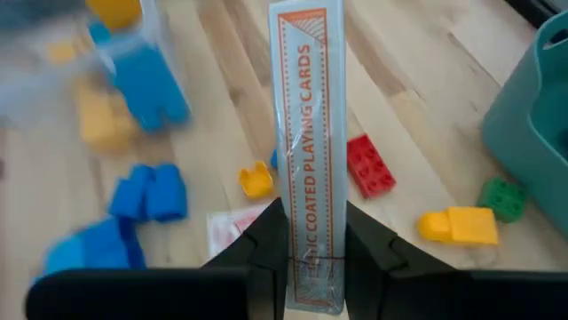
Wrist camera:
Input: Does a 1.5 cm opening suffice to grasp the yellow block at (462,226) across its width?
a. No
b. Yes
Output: a
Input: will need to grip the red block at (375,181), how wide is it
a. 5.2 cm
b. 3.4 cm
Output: b
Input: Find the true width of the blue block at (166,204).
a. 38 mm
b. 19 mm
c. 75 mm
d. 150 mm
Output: a
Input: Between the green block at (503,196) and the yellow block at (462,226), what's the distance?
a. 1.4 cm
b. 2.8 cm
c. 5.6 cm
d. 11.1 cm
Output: c
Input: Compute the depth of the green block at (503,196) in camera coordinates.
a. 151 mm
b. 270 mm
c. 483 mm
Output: b
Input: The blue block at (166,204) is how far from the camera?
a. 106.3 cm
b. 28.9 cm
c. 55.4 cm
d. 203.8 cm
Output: b
